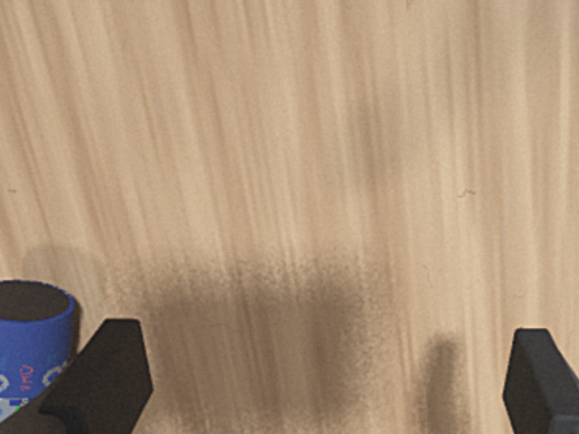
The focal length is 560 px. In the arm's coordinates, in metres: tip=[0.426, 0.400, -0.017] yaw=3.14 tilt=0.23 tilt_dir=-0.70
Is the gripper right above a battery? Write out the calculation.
Battery: at (17, 346)
Going straight down, the gripper lands at: (373, 273)
Error right in the picture ≈ -0.094 m
Error up in the picture ≈ -0.021 m
Picture right, in the arm's axes = (cos(yaw), sin(yaw)) = (cos(3.14), sin(3.14)) = (-1.000, 0.002)
Picture up, in the arm's axes = (-sin(yaw), cos(yaw)) = (-0.002, -1.000)
Move = error right · picture right + error up · picture up = -0.094 · (-1.000, 0.002) + (-0.021) · (-0.002, -1.000) = (0.094, 0.021) m
Goal = tip + move = (0.426, 0.400) + (0.094, 0.021) = (0.520, 0.421) m
Distance to move = √(0.094² + 0.021²) = 0.096 m
Lined up (within 0.02 m)? 0.096 ≥ 0.02, so no
